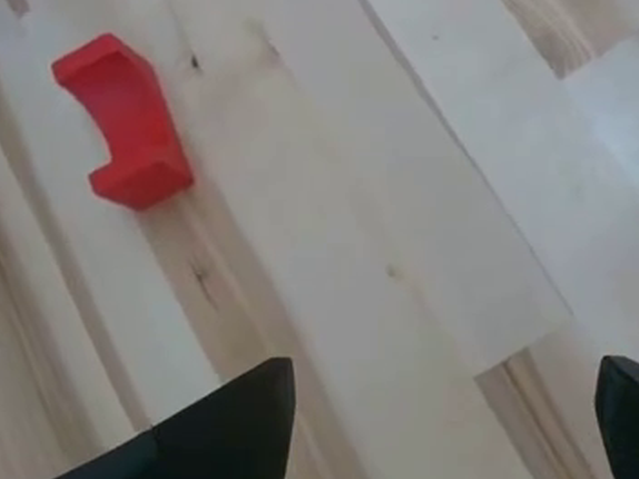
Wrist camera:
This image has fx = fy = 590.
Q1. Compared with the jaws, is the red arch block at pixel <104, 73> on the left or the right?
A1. Left.

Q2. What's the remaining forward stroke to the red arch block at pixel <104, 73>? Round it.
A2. 16cm.

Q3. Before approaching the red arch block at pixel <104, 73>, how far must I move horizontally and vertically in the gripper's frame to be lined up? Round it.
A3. 13cm to the left / 5cm up.

